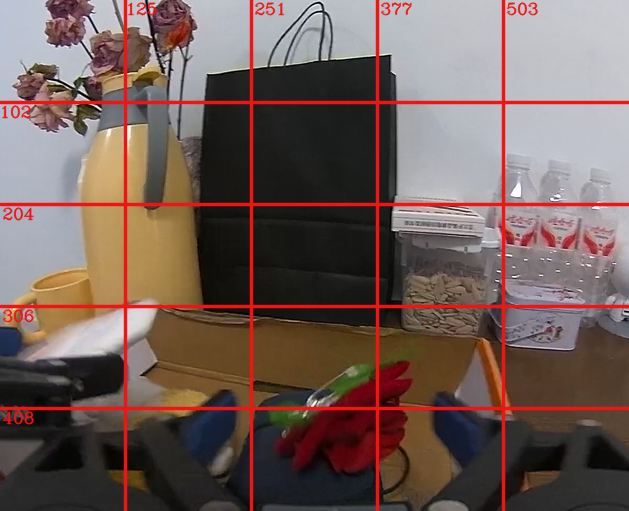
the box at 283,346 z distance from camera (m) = 0.32
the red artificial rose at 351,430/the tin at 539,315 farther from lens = tin
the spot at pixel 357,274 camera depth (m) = 0.46
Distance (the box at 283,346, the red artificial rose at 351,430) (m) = 0.19
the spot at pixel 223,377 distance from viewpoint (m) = 0.34
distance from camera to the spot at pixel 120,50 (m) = 0.39
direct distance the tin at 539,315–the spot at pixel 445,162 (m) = 0.24
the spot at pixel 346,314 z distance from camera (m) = 0.47
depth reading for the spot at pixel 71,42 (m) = 0.44
